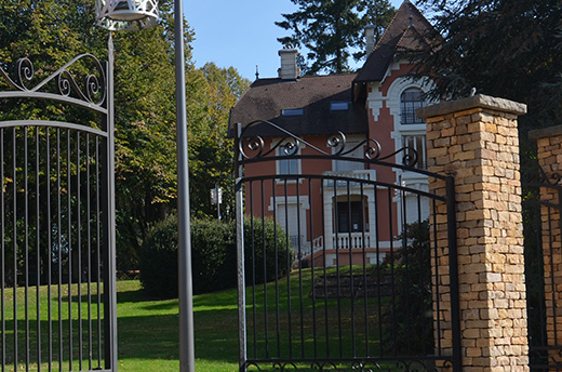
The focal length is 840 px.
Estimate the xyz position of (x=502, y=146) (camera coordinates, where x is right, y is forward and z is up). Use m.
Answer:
(2.05, 8.18, 0.36)

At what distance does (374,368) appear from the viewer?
27.1ft

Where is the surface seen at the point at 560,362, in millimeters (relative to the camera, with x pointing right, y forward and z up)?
(2926, 9142, -1871)

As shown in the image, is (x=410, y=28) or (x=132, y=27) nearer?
(x=132, y=27)

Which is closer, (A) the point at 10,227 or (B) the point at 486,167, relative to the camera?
(B) the point at 486,167

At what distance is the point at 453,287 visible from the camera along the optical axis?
7.85m

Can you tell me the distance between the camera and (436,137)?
829cm

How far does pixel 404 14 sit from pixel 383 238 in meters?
17.8

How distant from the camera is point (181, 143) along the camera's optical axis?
10760mm

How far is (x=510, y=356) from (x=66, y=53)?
24.2 metres

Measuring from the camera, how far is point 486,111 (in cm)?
807

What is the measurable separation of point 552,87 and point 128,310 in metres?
14.0

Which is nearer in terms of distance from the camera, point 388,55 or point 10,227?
point 10,227

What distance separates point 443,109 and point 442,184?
700 mm

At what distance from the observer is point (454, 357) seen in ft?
25.5

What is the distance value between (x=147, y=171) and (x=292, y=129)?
548 inches

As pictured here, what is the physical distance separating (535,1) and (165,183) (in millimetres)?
18446

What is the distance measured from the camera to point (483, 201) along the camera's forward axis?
7828mm

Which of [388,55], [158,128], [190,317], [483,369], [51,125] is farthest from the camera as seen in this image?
[388,55]

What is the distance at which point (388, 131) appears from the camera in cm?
4062

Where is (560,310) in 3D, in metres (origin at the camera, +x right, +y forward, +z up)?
(2.97, 9.31, -1.35)

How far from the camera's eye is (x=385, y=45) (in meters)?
41.5

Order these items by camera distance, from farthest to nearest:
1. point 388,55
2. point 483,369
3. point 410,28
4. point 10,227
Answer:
point 388,55 > point 410,28 > point 10,227 > point 483,369
